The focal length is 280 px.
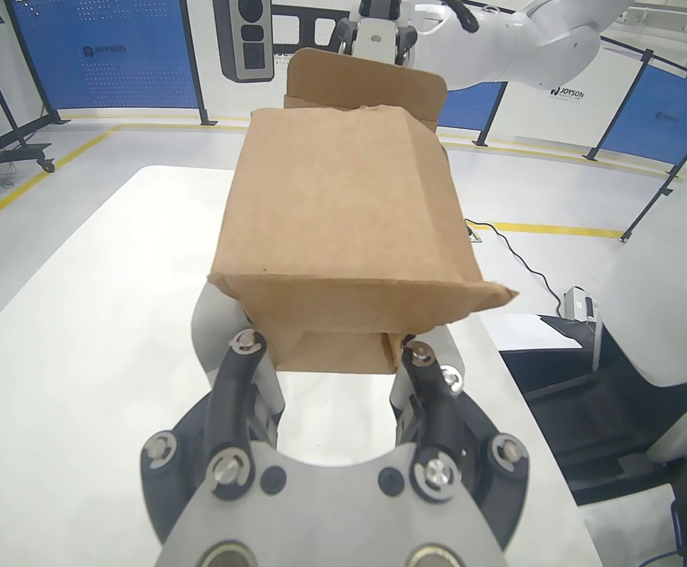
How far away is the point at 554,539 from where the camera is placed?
20.3 cm

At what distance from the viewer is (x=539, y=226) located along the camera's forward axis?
1.858 meters

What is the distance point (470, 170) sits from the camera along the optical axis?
2.463 m

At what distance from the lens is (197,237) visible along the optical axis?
42.2cm

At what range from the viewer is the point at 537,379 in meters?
0.650

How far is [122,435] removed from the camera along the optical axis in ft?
0.707

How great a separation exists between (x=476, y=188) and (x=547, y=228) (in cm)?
60.7

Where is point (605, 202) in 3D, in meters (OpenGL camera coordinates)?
(2.255, 0.697, -2.292)

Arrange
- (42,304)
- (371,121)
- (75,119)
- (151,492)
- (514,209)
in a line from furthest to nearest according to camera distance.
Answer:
(75,119) > (514,209) > (42,304) > (371,121) > (151,492)

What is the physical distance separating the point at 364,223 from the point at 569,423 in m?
0.758

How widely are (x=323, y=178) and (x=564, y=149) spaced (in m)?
4.393

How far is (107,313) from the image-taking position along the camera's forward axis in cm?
29.9

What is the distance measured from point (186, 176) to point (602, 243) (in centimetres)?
242.2

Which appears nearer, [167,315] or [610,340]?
[167,315]

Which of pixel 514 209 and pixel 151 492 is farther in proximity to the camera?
pixel 514 209

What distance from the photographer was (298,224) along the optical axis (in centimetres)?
7.8

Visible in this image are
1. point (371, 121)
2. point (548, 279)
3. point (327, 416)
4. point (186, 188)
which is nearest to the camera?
point (371, 121)

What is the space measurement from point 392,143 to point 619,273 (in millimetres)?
428

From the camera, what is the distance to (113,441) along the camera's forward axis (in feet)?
0.691

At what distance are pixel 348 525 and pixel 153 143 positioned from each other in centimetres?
298.1

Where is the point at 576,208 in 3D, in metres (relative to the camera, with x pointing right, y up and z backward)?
(1.834, 0.589, -2.129)

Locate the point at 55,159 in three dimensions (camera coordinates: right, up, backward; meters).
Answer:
(-2.204, 0.956, -1.883)

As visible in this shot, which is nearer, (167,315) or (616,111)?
(167,315)
